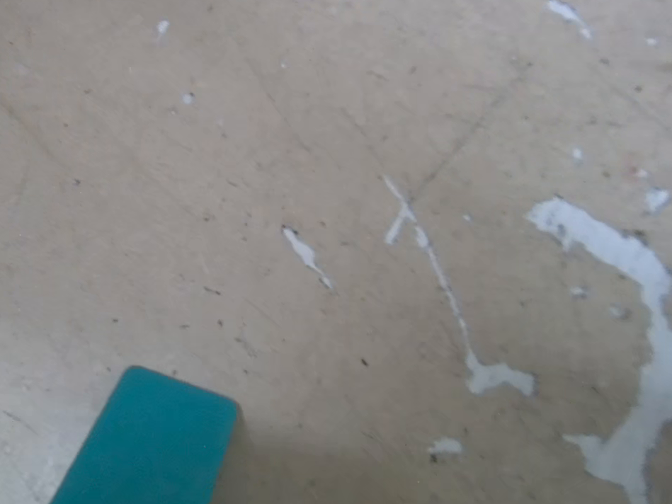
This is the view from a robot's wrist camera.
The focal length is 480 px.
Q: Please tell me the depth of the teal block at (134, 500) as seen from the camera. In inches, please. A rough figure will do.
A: 3 in
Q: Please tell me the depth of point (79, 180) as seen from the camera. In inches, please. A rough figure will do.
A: 5 in
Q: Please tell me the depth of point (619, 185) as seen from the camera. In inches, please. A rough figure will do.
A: 5 in
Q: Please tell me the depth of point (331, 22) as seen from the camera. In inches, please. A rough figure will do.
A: 5 in
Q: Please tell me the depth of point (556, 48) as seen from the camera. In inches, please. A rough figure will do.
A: 5 in
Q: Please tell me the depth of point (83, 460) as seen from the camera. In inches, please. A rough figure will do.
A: 3 in
